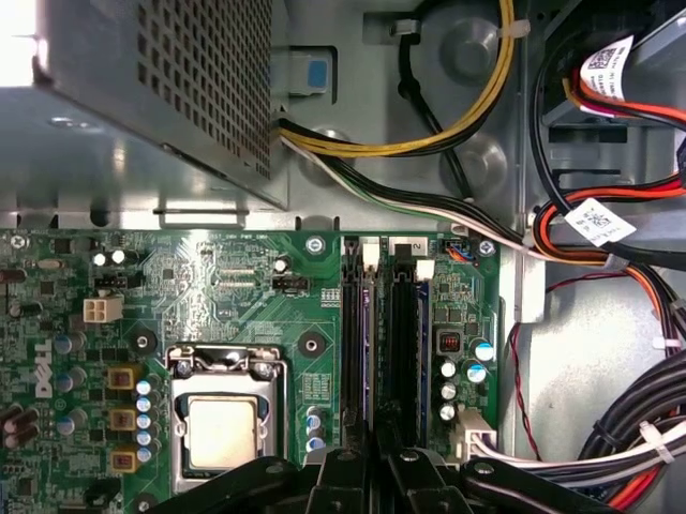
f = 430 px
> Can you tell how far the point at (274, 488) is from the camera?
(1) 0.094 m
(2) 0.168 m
(1)
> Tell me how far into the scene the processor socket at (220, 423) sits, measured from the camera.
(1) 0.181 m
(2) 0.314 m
(1)
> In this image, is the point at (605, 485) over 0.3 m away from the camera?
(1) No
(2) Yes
(1)
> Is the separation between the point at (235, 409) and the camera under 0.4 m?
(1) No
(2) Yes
(2)
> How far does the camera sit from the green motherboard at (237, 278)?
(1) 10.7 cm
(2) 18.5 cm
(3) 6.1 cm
(2)
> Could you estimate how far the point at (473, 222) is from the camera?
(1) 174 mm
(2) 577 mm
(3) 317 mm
(1)
